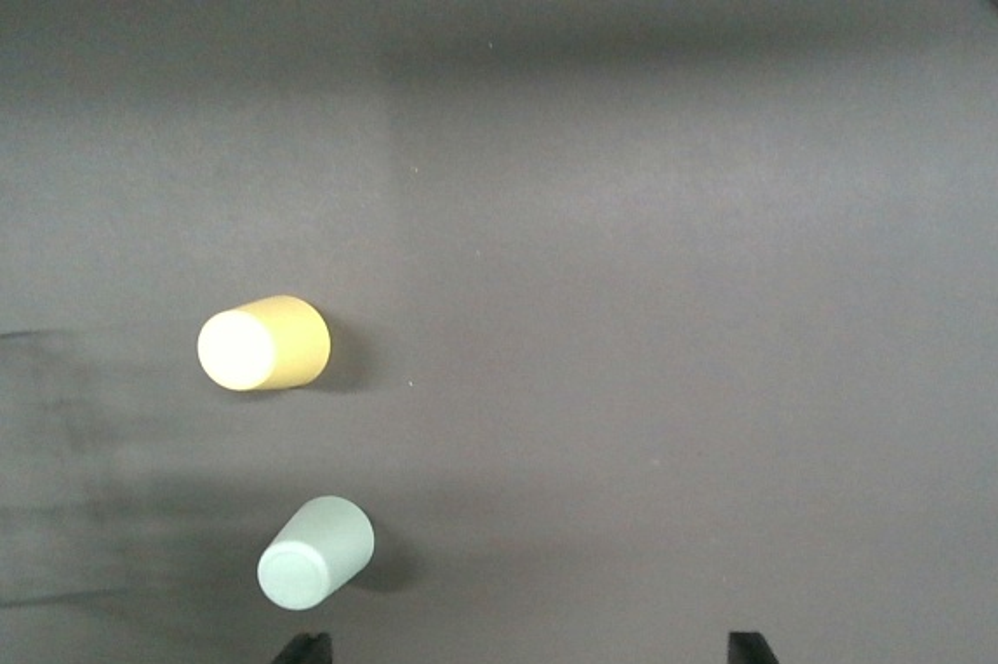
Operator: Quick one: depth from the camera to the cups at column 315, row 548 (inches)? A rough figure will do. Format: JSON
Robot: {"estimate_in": 20}
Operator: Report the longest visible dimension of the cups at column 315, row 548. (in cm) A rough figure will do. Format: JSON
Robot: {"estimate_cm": 10}
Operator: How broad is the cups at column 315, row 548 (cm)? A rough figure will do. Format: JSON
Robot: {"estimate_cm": 6}
